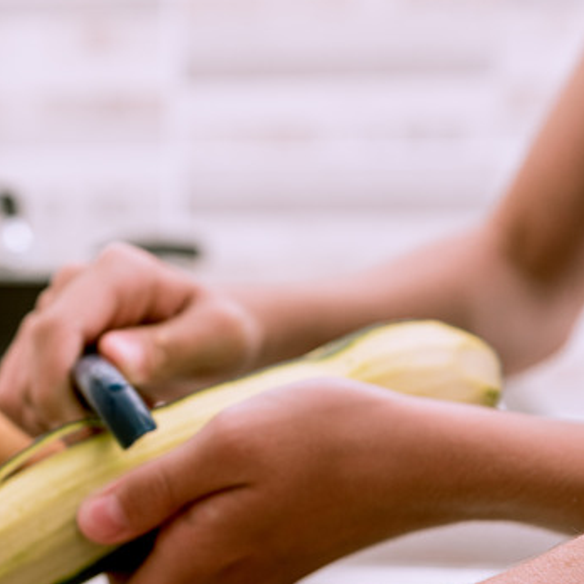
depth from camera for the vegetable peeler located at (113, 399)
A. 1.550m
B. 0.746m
B
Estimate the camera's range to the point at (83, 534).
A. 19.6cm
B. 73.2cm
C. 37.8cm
B
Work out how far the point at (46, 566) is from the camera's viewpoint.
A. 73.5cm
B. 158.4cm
A
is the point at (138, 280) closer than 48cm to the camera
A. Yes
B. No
B
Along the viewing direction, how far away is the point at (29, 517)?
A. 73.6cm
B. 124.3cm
A
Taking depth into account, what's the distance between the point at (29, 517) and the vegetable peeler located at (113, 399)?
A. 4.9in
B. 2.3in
B
